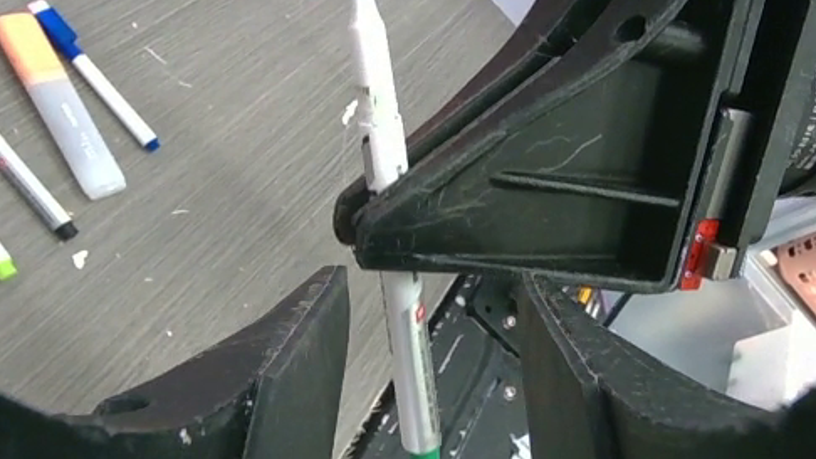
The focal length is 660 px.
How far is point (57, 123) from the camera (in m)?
0.367
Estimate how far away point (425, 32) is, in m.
0.628
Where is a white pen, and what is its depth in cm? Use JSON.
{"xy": [378, 106], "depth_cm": 14.3}
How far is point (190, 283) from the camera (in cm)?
39.1
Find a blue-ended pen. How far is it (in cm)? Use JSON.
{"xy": [64, 39], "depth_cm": 39.1}
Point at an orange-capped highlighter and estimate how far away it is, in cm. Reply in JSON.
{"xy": [34, 61], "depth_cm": 36.9}
